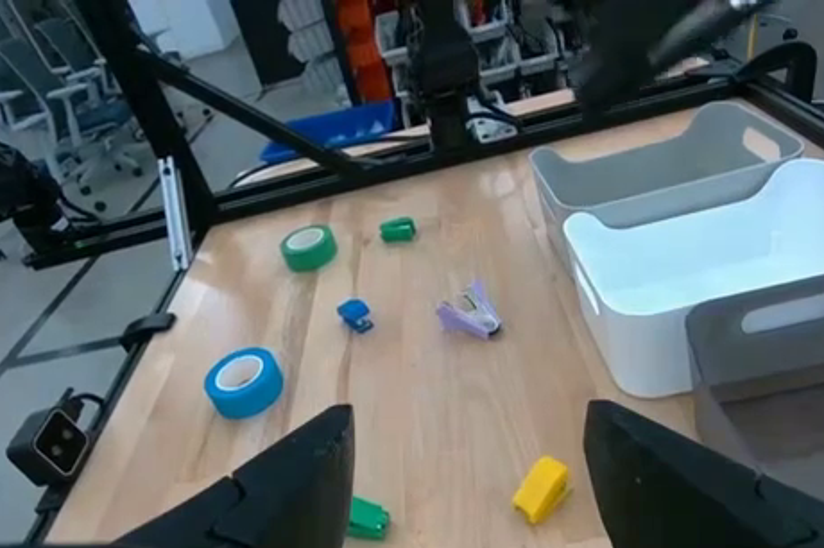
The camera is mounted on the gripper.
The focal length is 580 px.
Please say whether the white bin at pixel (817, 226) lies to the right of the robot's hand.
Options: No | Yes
Yes
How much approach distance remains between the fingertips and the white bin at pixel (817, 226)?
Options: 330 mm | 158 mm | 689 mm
330 mm
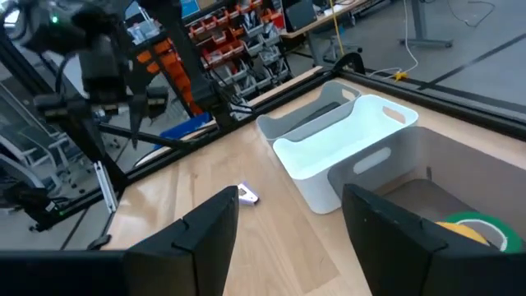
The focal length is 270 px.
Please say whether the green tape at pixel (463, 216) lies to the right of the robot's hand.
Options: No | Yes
Yes
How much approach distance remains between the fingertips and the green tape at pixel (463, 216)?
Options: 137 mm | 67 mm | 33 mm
137 mm
